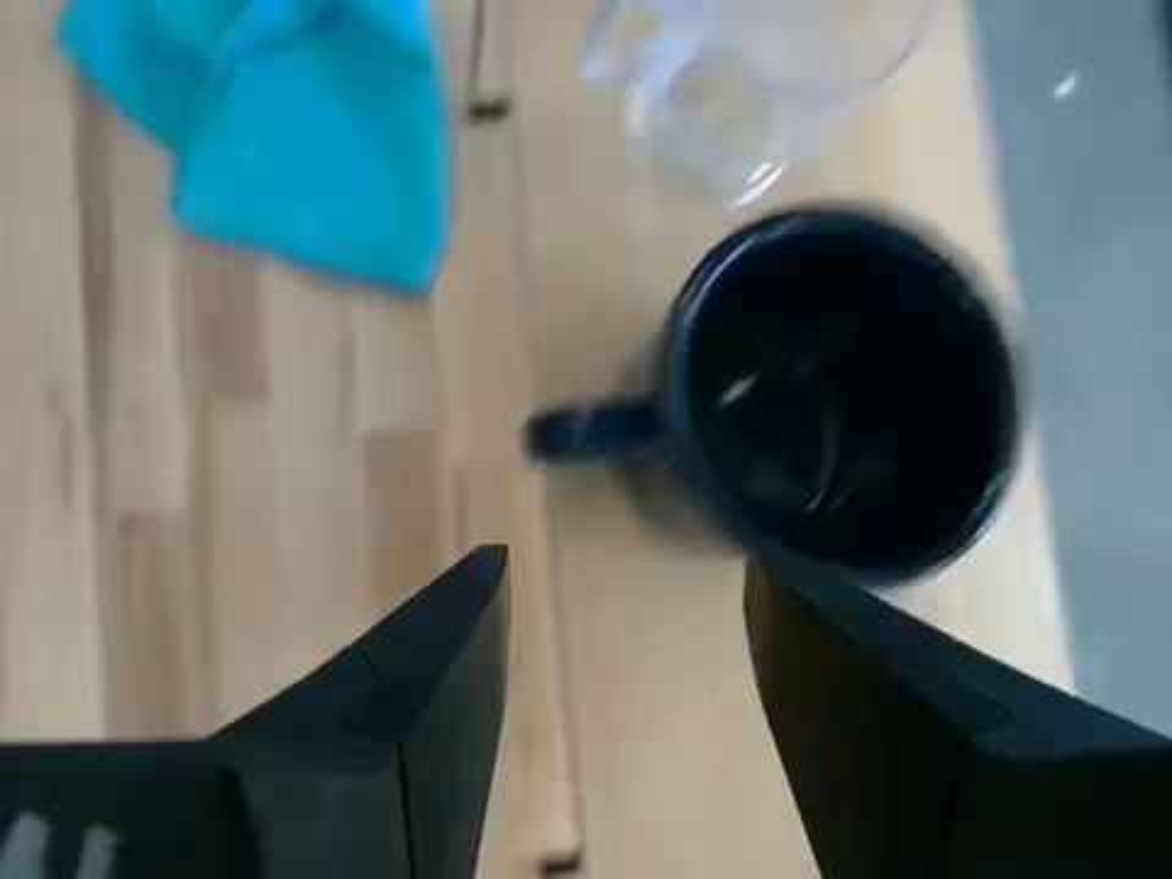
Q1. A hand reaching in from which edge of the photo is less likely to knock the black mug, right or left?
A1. left

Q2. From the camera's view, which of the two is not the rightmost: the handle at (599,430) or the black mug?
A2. the handle

